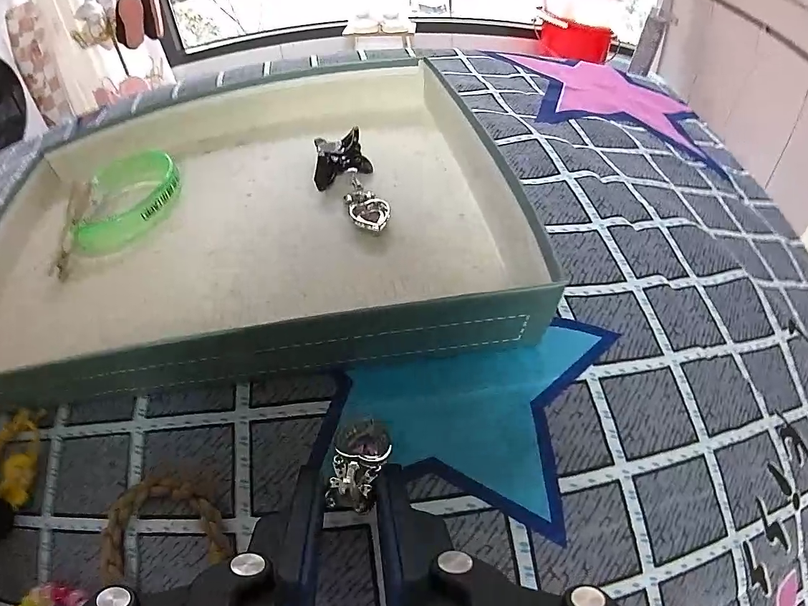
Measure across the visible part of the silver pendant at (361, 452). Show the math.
True span ≈ 2.9 cm
Edges: (353, 508), (367, 419)
Apparent span = √((367 − 353)² + (508 − 419)²) = 90 px
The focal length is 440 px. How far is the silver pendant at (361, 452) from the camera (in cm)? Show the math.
Distance from the camera = focal length × true span ÷ apparent span = 440 × 2.9 ÷ 90 = 14.2 cm
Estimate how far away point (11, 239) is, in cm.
22.1
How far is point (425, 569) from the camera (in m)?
0.07
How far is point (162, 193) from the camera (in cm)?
21.0
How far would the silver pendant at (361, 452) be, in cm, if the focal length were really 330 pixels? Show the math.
Distance from the camera = focal length × true span ÷ apparent span = 330 × 2.9 ÷ 90 = 10.6 cm
